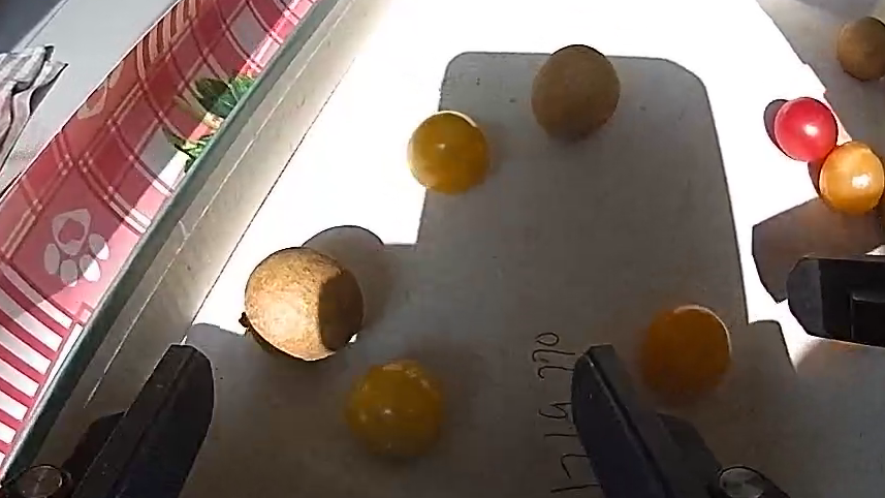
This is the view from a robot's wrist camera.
From the image, the width of the tan round fruit located at (302, 305) is estimated at 0.025m.
In the depth comparison of the red cherry tomato located at (807, 128) and the small yellow tomato located at (393, 408), the closer one is the small yellow tomato.
